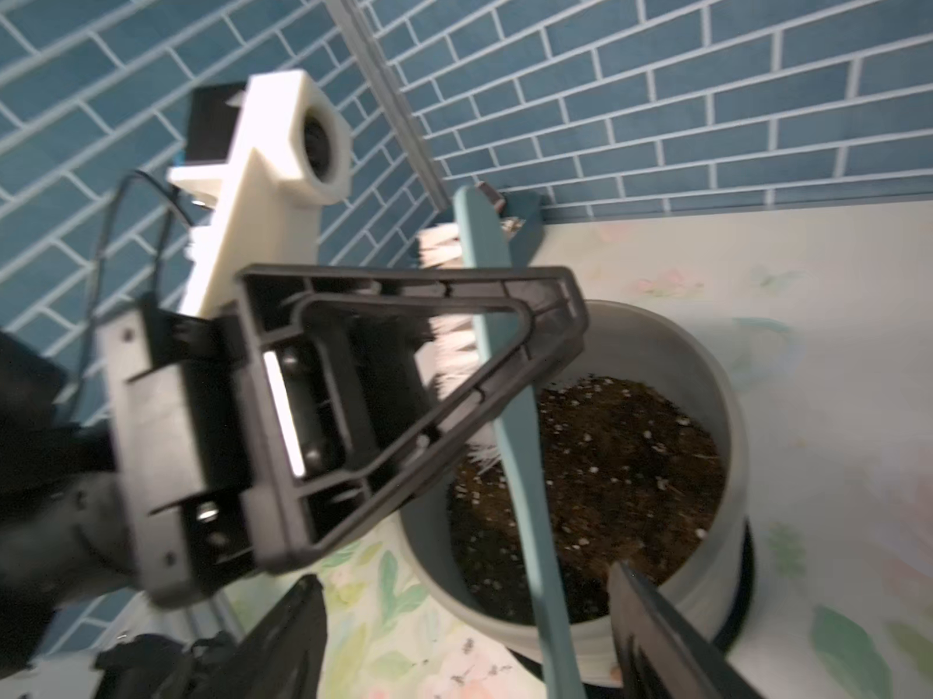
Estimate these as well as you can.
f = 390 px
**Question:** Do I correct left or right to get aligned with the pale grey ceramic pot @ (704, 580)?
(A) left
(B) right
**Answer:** (B)

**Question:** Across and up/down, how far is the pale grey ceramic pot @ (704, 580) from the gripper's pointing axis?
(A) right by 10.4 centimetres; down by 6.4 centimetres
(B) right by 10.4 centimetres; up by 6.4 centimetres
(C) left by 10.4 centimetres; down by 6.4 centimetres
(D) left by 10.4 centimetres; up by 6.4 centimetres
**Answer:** (A)

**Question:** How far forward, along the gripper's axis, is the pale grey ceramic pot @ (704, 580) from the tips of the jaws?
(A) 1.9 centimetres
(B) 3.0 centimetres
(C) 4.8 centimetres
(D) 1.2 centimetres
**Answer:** (C)

